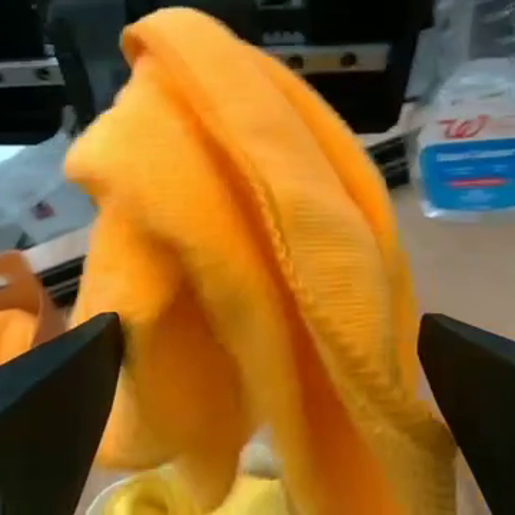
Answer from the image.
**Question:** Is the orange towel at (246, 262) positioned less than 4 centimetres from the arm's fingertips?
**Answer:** yes

